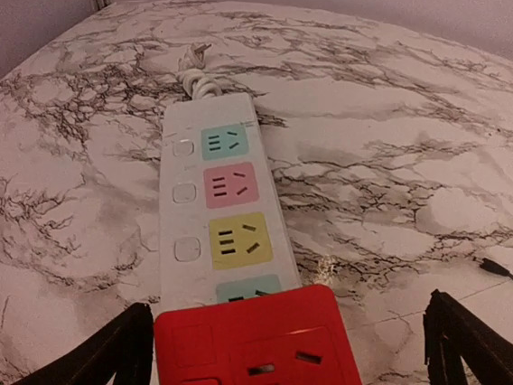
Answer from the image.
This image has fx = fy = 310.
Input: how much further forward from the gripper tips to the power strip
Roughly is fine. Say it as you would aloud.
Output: nine centimetres
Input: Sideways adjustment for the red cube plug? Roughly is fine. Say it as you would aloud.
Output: left one centimetre
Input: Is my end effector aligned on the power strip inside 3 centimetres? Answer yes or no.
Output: no
